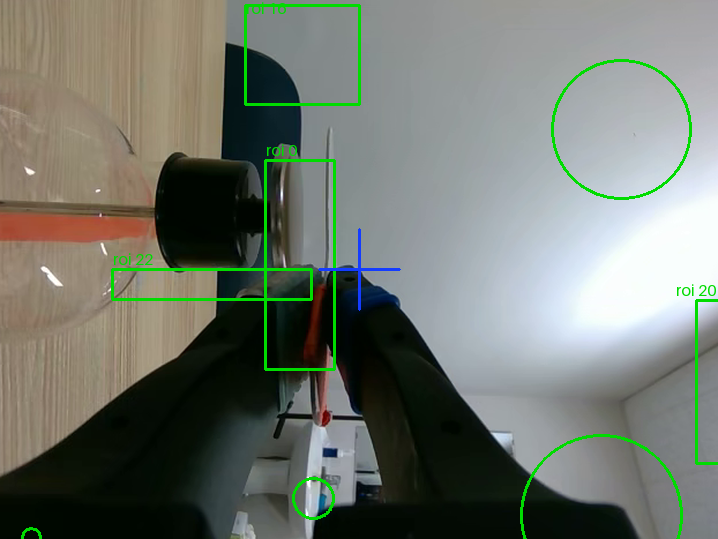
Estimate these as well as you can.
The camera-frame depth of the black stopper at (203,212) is 0.14 m.
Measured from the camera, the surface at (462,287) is 1.67 m away.
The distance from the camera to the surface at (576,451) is 2.42 m.
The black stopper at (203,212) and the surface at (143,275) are 0.26 m apart.
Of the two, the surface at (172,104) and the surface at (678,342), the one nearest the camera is the surface at (172,104).
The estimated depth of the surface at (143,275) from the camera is 0.36 m.
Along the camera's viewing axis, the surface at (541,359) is 2.14 m out.
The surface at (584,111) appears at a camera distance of 1.06 m.
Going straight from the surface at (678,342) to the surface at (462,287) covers 1.08 m.
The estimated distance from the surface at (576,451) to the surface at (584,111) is 2.04 m.
